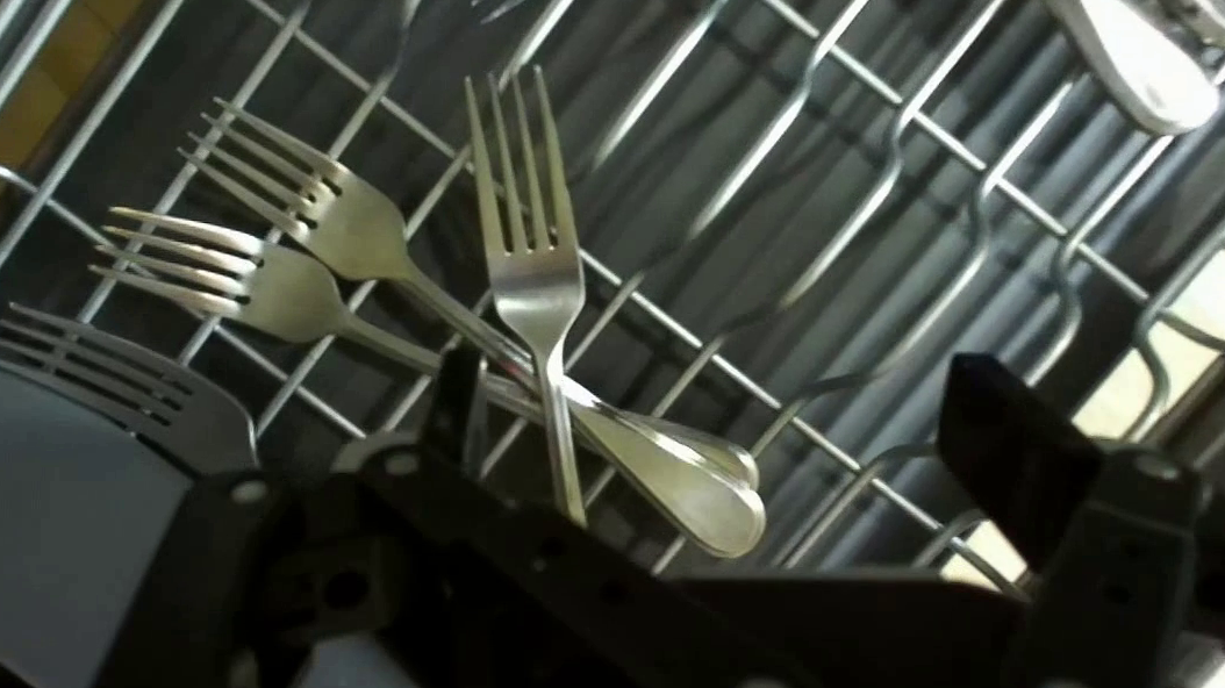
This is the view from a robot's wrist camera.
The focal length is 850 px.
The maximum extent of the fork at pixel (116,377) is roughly 8.0 cm.
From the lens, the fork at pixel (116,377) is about 26.0 cm away.
